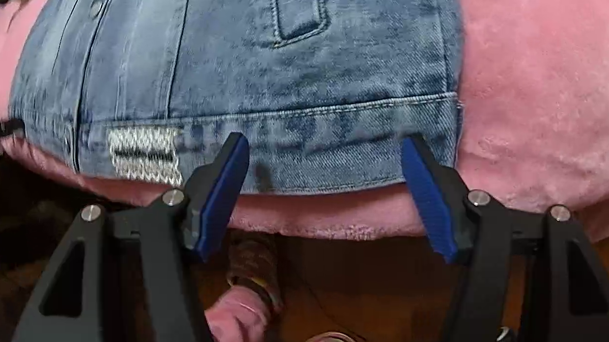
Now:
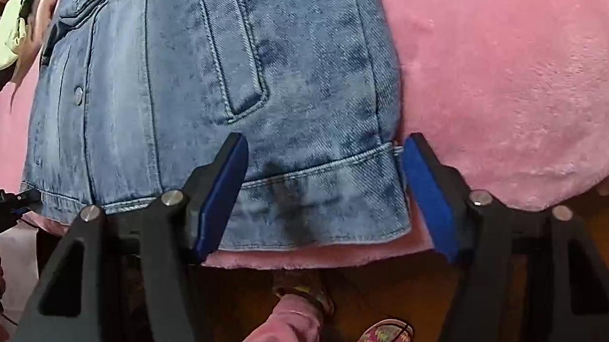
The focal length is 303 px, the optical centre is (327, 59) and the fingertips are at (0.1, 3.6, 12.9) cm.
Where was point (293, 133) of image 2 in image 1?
[349, 65]
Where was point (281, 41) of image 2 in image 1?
out of view
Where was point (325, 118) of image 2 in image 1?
[388, 55]
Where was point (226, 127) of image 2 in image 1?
[271, 51]
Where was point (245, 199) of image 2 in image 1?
[276, 130]
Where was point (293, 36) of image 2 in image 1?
out of view
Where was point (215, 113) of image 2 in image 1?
[261, 36]
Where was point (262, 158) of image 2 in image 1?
[308, 87]
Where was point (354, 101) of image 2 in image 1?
[421, 44]
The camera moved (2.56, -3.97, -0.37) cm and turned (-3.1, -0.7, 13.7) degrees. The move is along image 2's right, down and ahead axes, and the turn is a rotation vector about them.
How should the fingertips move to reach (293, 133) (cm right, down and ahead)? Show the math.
In image 1: (349, 65)
Lens distortion: small
Without the rotation = (349, 65) rotated by (3.1, 0.7, -13.7) degrees = (352, 43)
Parallax in y = 43 − 133 = -90 px
Pixels from centre = 43 − 59 = -16 px
Depth = (focal length × move down − pixels from centre × move ahead) ÷ parallax = (303 × (-3.97) − (-16) × (-0.37)) ÷ (-90) = (-1202.91 − 5.92) ÷ (-90) = -1208.83 ÷ (-90) = 13.4 cm
Right of the camera = (x − centre x) × depth ÷ focal length = (293 − 327) × 13.4 ÷ 303 = -1.5 cm
Down from the camera = (y − centre y) × depth ÷ focal length = (133 − 59) × 13.4 ÷ 303 = 3.3 cm
From the fingertips = (right, down, depth) − fingertips = (-1.5, 3.3, 13.4) − (0.1, 3.6, 12.9) = (-1.6, -0.3, 0.5) cm
Is that point where the fingertips would close? maybe
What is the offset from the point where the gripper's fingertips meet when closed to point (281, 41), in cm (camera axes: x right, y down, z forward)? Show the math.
In image 1: out of view, so can't triangulate
Depth ≈ 14.7 cm
Right of the camera = (x − centre x) × depth ÷ focal length = (281 − 327) × 14.7 ÷ 303 = -2.2 cm
Down from the camera = (y − centre y) × depth ÷ focal length = (41 − 59) × 14.7 ÷ 303 = -0.9 cm
From the fingertips = (right, down, depth) − fingertips = (-2.2, -0.9, 14.7) − (0.1, 3.6, 12.9) = (-2.3, -4.5, 1.8) cm
Is that point where the fingertips would close? no
